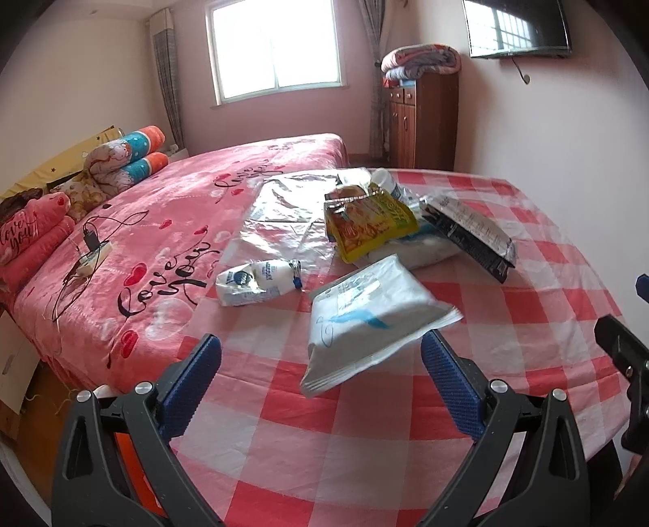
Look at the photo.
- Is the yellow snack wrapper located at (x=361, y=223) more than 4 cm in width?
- yes
